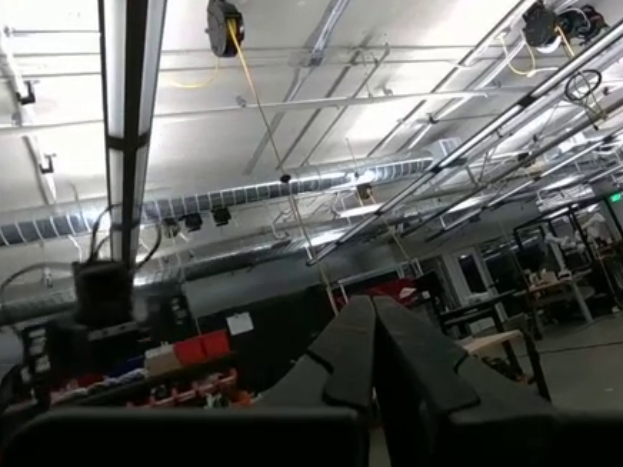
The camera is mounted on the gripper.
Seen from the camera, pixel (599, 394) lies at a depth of 3.47 m.
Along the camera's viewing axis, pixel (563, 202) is 5.67 m out.
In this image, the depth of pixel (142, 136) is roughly 2.24 m.
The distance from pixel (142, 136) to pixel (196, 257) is 2.90 m.
